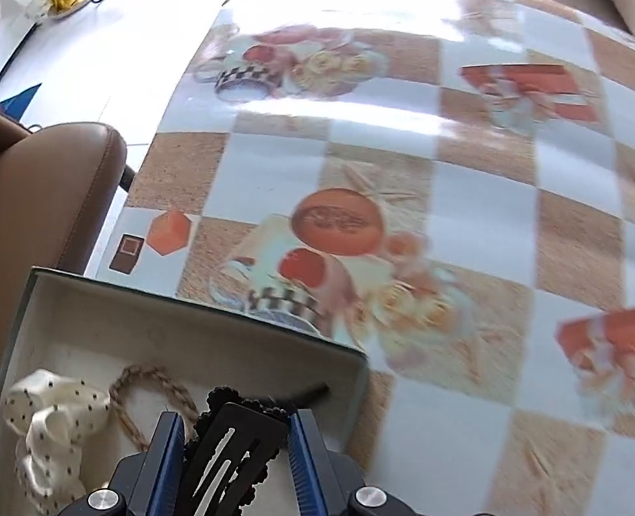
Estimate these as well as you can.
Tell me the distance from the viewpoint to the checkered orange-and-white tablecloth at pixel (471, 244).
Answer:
20.9 centimetres
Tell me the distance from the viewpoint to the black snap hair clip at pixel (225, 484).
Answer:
11.2 centimetres
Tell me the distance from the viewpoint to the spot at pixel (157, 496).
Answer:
6.9 centimetres
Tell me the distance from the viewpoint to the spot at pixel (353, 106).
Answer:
25.0 centimetres
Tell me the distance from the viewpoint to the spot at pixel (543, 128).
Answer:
22.6 centimetres
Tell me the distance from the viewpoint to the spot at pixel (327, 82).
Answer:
26.0 centimetres
